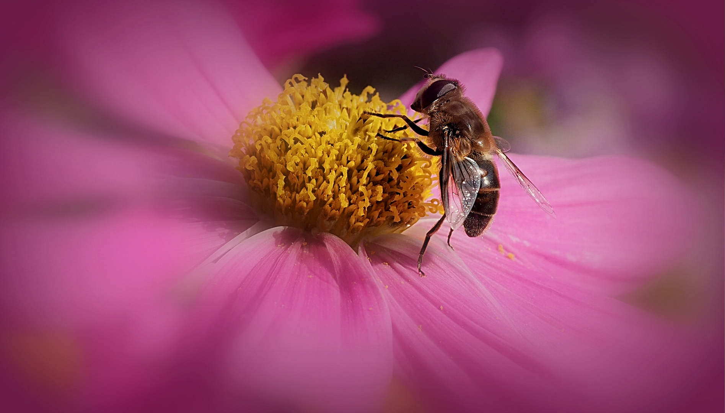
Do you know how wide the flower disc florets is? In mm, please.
16 mm
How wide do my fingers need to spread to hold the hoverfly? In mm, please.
5 mm
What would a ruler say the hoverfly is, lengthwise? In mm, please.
13 mm
